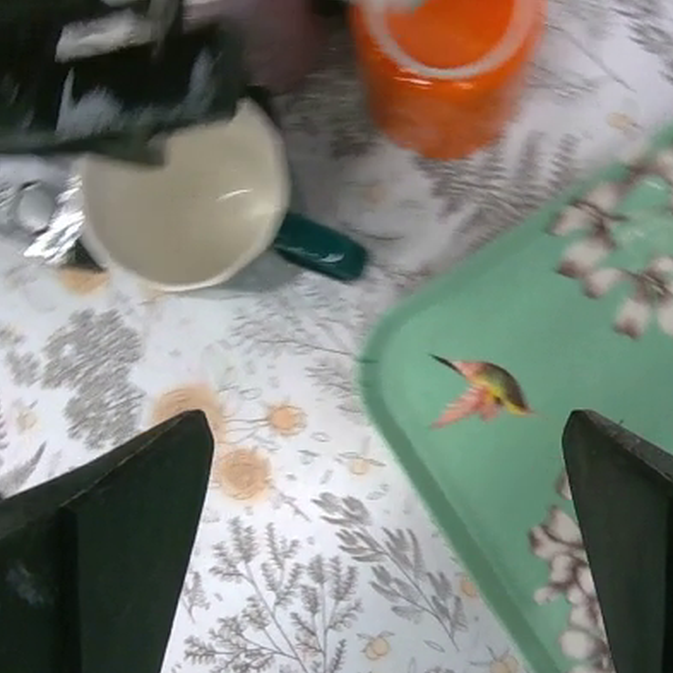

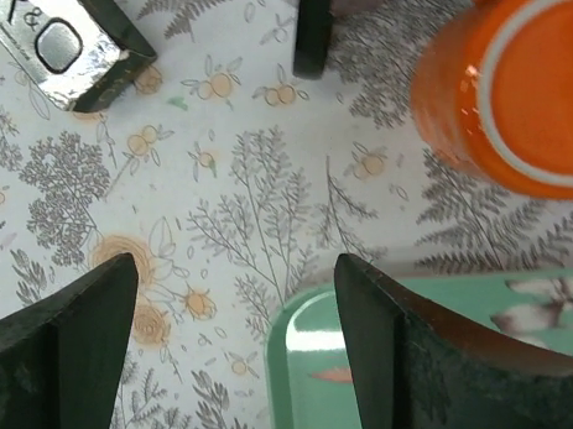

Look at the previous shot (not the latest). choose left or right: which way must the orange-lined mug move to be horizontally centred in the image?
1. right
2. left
2
